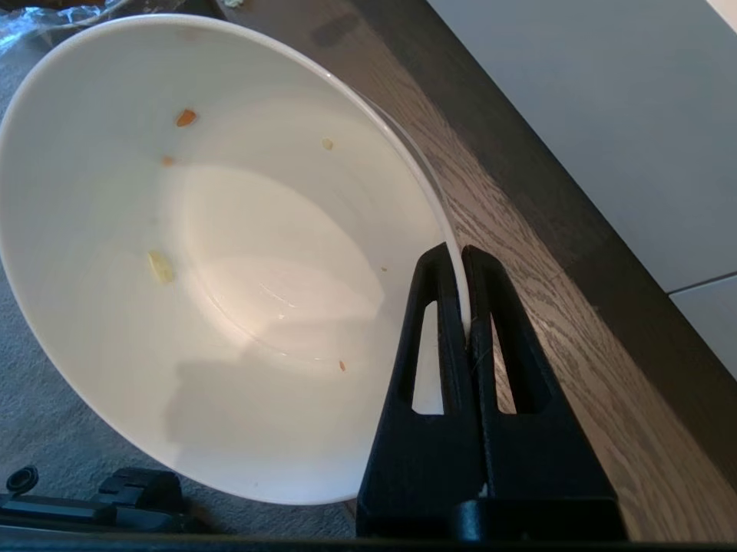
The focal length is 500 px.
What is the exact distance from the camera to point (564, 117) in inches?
20.65

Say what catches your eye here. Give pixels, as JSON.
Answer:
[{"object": "white dish", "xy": [194, 253]}]

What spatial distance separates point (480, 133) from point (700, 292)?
37.8cm

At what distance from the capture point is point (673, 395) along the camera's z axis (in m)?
0.624

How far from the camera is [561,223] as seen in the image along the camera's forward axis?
685 millimetres

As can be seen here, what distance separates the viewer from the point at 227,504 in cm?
64.7

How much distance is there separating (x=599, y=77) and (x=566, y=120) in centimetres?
9.2

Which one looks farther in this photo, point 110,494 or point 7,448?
point 7,448

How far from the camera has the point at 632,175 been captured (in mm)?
472

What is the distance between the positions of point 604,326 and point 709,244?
24.6cm

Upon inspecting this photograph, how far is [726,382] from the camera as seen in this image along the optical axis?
24.36 inches

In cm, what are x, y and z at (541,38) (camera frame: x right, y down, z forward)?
(17.3, -23.8, 47.7)

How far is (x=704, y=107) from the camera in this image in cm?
34.6

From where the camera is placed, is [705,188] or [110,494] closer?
[705,188]

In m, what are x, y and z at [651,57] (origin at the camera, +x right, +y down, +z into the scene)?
(0.221, -0.171, 0.363)

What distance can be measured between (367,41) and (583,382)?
1.981 feet

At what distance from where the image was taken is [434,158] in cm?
72.4

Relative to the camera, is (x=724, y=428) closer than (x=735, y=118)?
No
